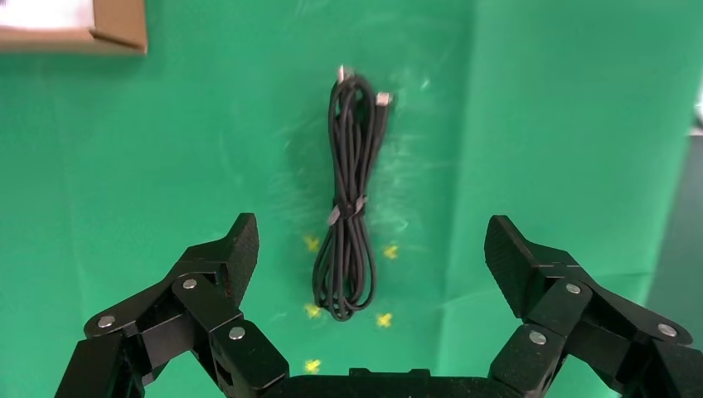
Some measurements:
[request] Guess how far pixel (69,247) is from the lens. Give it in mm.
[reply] 322 mm
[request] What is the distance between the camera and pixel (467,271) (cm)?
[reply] 28.1 cm
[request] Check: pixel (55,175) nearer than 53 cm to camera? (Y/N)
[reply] Y
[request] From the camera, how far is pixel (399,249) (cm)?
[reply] 28.3 cm
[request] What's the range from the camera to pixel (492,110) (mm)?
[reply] 248 mm
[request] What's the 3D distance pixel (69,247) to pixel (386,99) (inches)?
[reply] 12.2 in
